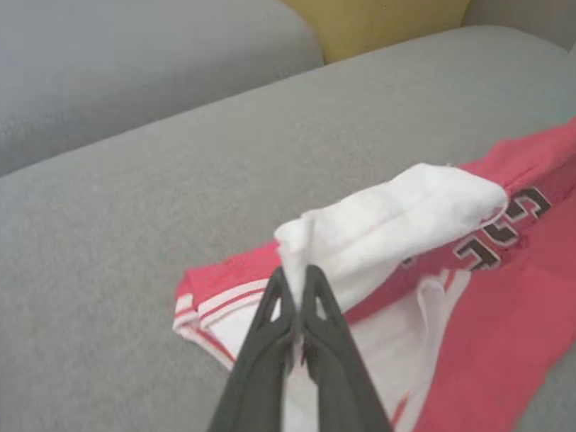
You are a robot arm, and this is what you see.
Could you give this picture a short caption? A robot gripper at a crumpled red and white garment on a grey sofa.
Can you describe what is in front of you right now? A red and white garment lies crumpled on a grey sofa-like surface, with white fabric bunched up near my gripper. A grey cushion or backrest and something mustard yellow are visible behind it. My dark gripper fingers reach in from the bottom of the view.
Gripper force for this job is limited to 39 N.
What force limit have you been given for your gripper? My gripper force is limited to 39 N.
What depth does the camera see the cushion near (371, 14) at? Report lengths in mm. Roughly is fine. It's 570 millimeters away.
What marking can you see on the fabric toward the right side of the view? There is dark lettering or numbering with a pale outline on the red fabric.
